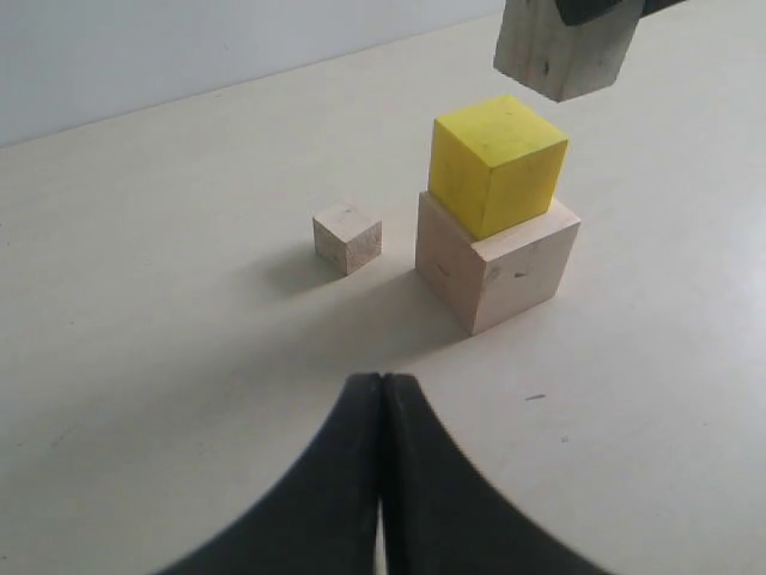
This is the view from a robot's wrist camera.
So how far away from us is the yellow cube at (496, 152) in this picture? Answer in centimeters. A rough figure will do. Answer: approximately 35 centimeters
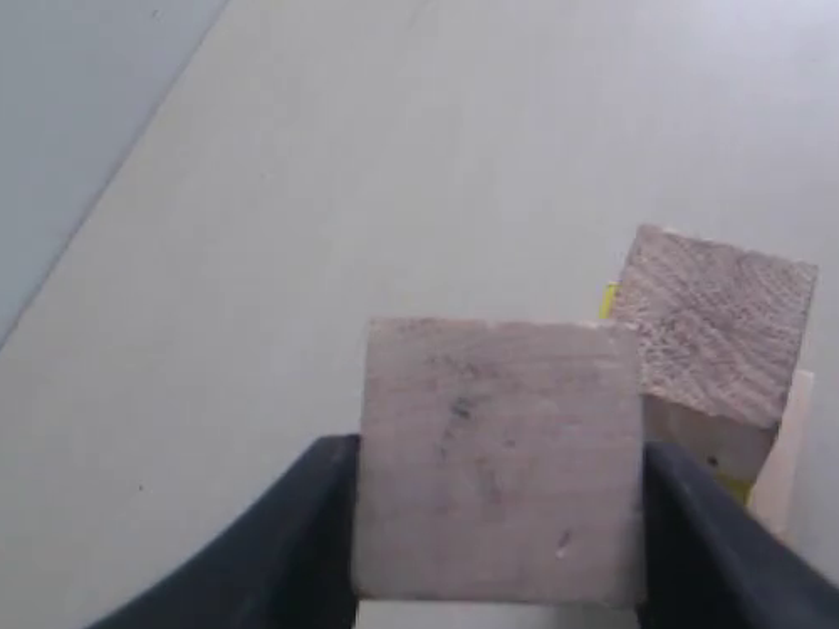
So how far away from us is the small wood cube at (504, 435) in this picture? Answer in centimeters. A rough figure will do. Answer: approximately 11 centimeters
